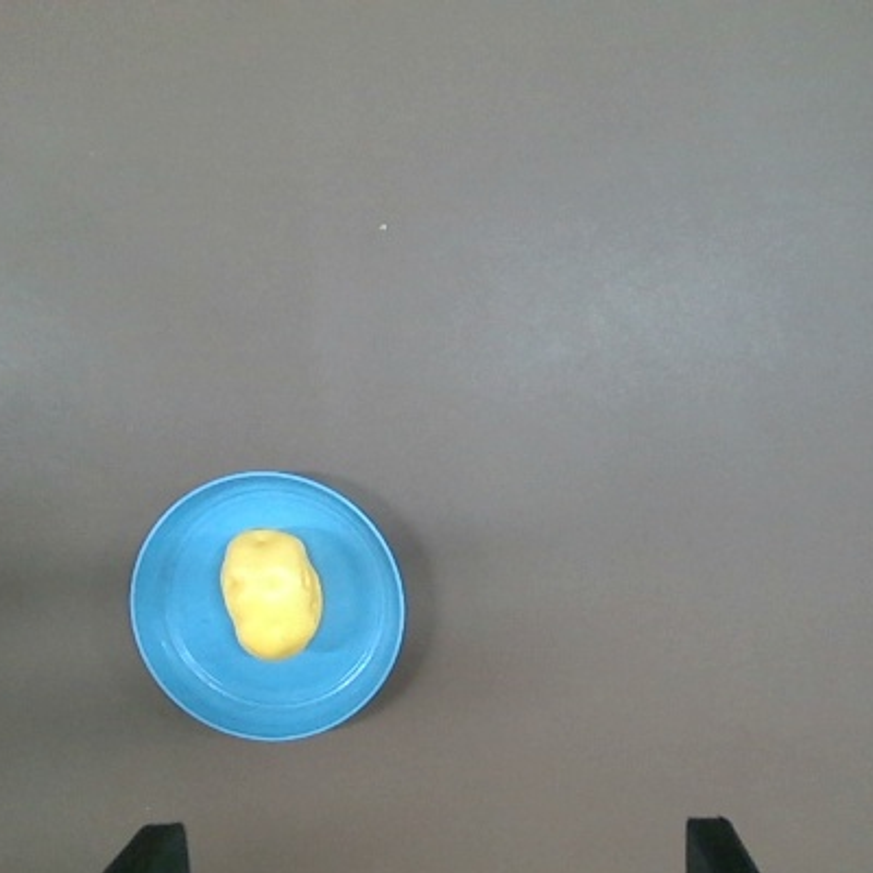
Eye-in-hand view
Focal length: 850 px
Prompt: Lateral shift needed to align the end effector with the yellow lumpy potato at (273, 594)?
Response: Around 13.6 centimeters to the left.

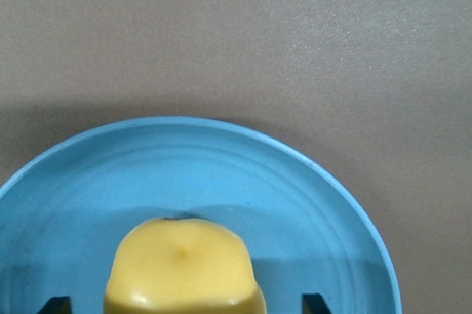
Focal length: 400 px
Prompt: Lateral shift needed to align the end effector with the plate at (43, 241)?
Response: Around 6.5 centimeters to the left.

